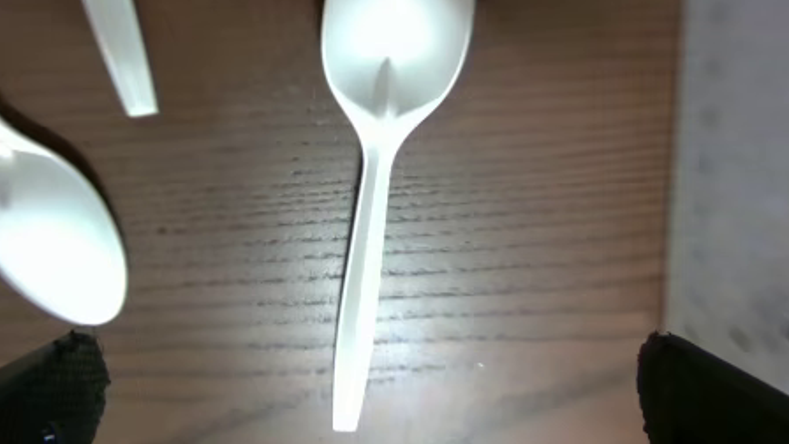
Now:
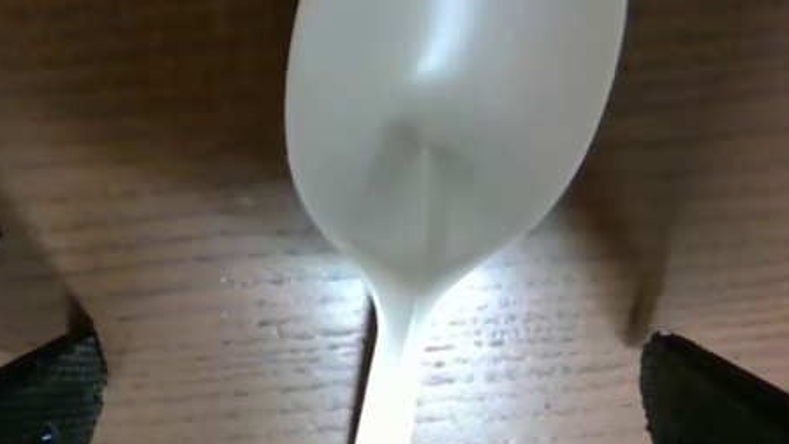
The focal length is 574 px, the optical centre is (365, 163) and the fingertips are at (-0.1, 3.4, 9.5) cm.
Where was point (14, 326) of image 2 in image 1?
[154, 168]
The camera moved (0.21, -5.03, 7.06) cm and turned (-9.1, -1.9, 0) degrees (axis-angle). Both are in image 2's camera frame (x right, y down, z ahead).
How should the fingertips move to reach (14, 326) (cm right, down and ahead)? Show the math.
Same point in image 1: (154, 168)
Lens distortion: small
Corrected for the turn = (154, 168) rotated by (9.1, 1.9, 0) degrees = (173, 77)
Shift in y = 77 - 326 = -249 px
Pixels from centre = 77 - 163 = -86 px
Depth = (focal length * move down - pixels from centre * move ahead) / shift = (574 * (-5.03) - (-86) * 7.06) / (-249) = (-2887.22 - (-607.16)) / (-249) = -2280.06 / (-249) = 9.2 cm
Right of the camera = (x - centre x) * depth / focal length = (14 - 365) * 9.2 / 574 = -5.6 cm
Down from the camera = (y - centre y) * depth / focal length = (326 - 163) * 9.2 / 574 = 2.6 cm
Offset = (right, down, depth) - fingertips = (-5.6, 2.6, 9.2) - (-0.1, 3.4, 9.5) = (-5.5, -0.8, -0.3) cm
Between the fingers? no
